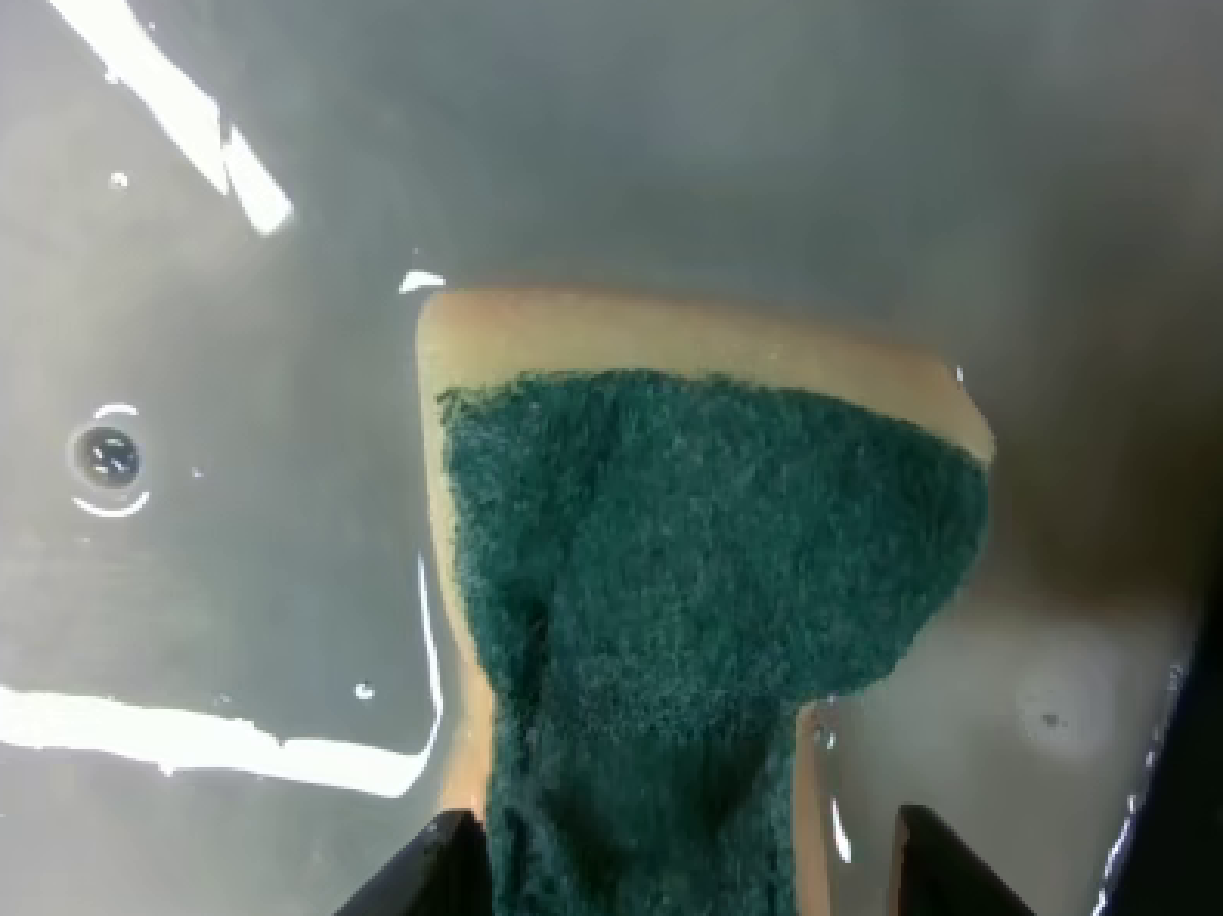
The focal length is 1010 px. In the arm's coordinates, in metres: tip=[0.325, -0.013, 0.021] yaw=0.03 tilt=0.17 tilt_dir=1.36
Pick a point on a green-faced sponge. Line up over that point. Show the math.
Green-faced sponge: at (692, 567)
Going straight down, the gripper lands at: (681, 862)
Gap right in the image ~ 0.001 m
Gap up in the image ~ 0.030 m
Image right, in the arm's axes = (cos(yaw), sin(yaw)) = (cos(0.03), sin(0.03)) = (1.000, 0.030)
Image up, in the arm's axes = (-sin(yaw), cos(yaw)) = (-0.030, 1.000)
Move = gap right * image right + gap up * image up = 0.001 * (1.000, 0.030) + 0.030 * (-0.030, 1.000) = (0.000, 0.030) m
Target = tip + move = (0.325, -0.013) + (0.000, 0.030) = (0.325, 0.017) m
Length of the move = sqrt(0.000**2 + 0.030**2) = 0.030 m
Lined up already (within 0.02 m)? 0.030 >= 0.02, so no
